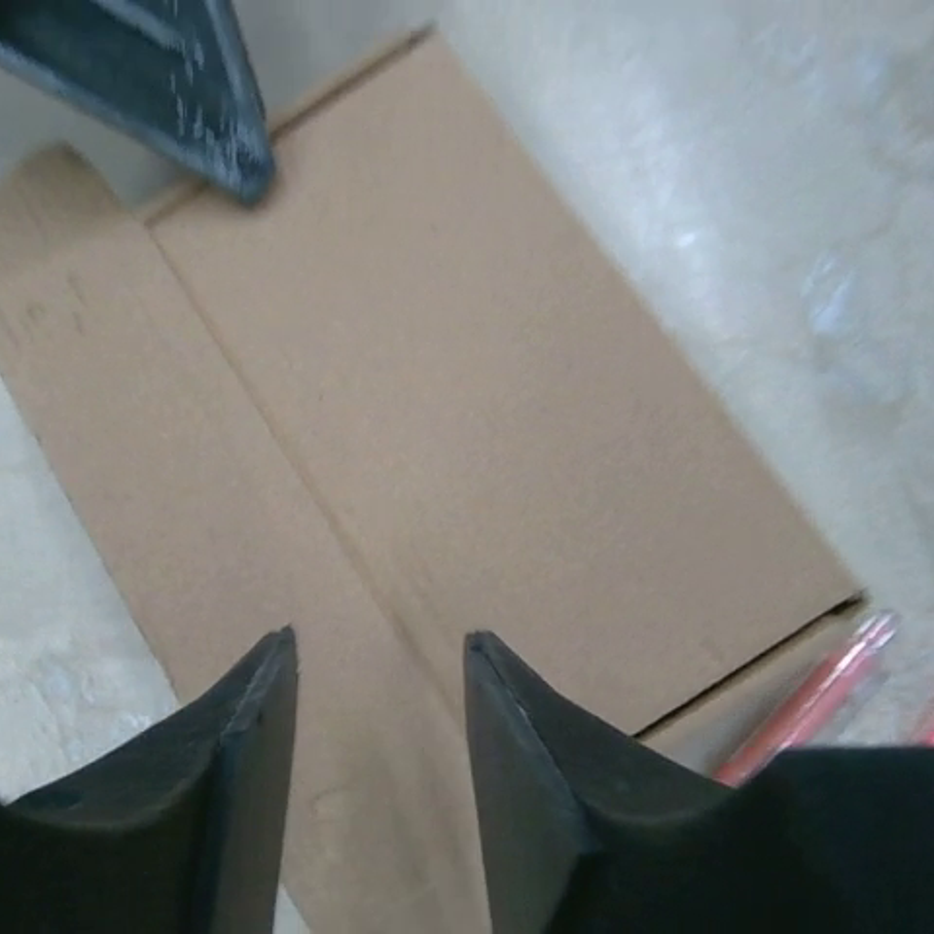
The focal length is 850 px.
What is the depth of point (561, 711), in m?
0.10
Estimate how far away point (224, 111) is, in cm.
20.2
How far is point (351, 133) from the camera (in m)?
0.22
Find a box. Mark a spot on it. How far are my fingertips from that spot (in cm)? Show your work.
Where the fingertips would meet: at (382, 628), depth ≈ 14.8 cm
Box: at (392, 442), depth ≈ 20.2 cm
Ahead = object depth − fingertip depth = 20.2 − 14.8 = 5.4 cm
Right of the fingertips ≈ 0.2 cm
Down from the fingertips ≈ -3.5 cm
Total distance = √(ahead² + right² + down²) = √(5.4² + 0.2² + (-3.5)²) = 6.4 cm
